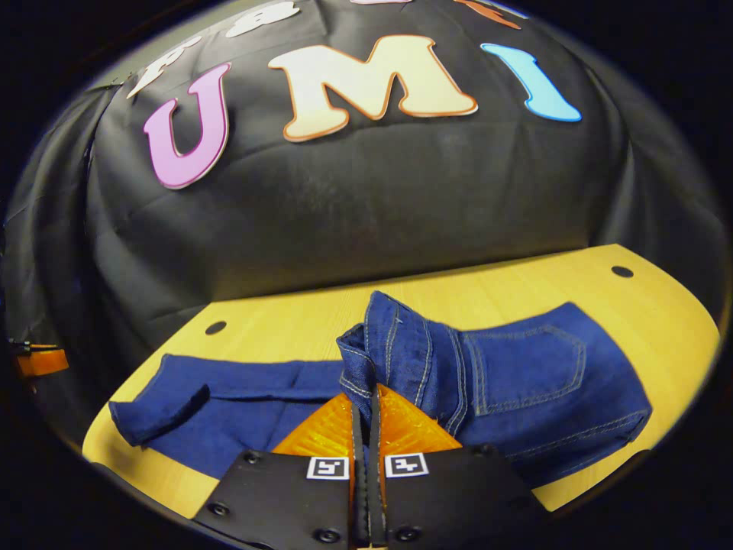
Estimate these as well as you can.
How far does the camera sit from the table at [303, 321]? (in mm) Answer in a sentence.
The range from the camera to the table at [303, 321] is 426 mm.
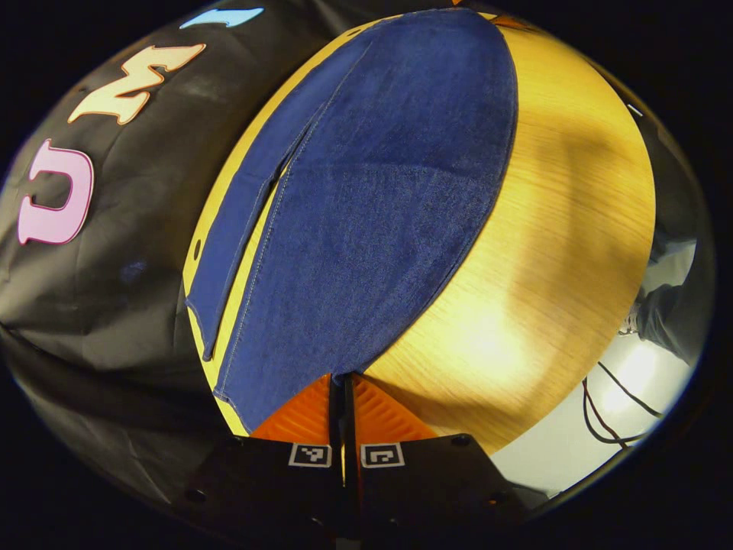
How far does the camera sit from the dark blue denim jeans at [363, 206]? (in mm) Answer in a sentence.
The range from the camera to the dark blue denim jeans at [363, 206] is 154 mm.
